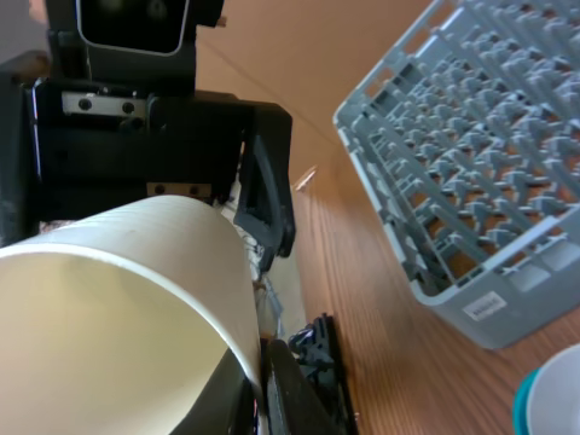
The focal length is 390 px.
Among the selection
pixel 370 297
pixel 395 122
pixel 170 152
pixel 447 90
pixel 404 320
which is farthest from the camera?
pixel 395 122

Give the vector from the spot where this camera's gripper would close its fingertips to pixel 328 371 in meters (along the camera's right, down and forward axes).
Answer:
(0.059, 0.177, 0.449)

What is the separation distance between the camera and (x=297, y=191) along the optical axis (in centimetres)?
96.1

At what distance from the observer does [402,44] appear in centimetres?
69.3

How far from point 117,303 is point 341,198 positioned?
2.248ft

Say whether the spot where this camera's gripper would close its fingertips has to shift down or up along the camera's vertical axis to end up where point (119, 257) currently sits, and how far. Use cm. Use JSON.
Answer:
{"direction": "up", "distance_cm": 2.8}

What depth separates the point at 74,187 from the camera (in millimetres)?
184

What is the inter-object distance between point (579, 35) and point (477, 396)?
44.8 cm

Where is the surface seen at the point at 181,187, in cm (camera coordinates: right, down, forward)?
(-5.9, -1.6, 20.9)

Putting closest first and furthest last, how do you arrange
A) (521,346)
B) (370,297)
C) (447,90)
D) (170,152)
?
1. (170,152)
2. (521,346)
3. (370,297)
4. (447,90)

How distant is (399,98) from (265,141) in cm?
62.1

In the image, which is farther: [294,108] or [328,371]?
[294,108]

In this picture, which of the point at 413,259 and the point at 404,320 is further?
the point at 404,320

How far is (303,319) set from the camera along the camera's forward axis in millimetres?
689

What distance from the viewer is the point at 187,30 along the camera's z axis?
172mm

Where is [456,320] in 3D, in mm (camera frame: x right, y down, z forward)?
(158, 99, 389)

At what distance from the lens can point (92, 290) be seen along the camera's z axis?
0.395 ft

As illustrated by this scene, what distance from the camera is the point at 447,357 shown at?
1.486ft

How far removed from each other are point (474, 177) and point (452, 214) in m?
0.05

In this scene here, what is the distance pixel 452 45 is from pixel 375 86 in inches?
5.46

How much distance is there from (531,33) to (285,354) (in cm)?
65.2

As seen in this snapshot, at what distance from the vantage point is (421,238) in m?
0.53

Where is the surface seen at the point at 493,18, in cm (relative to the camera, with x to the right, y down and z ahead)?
(32.0, -31.4, 64.1)

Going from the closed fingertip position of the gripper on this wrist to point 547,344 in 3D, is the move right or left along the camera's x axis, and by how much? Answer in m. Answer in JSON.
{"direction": "right", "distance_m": 0.247}

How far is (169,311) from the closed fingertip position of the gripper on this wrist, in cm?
5.3

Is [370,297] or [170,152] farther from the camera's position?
[370,297]

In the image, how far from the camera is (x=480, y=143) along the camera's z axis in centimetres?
54.8
